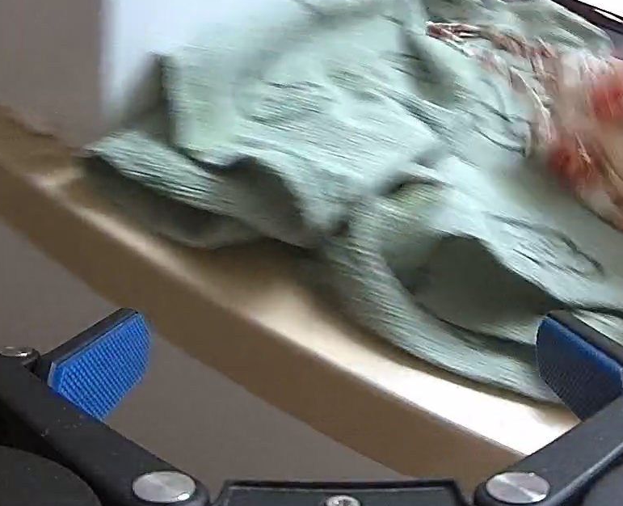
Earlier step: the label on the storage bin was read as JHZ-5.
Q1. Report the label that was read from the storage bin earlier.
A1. The storage bin's label was read as JHZ-5.

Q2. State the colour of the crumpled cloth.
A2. pale green

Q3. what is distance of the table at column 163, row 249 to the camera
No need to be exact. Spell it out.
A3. Two hundred thirty-seven millimetres.

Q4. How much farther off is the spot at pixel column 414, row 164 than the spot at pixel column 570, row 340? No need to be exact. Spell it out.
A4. One hundred forty-one millimetres.

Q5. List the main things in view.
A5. A crumpled cloth, a red and white item, a curved-edged table and a two-fingered gripper are in view.

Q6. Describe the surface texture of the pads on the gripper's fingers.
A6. fine grid texture

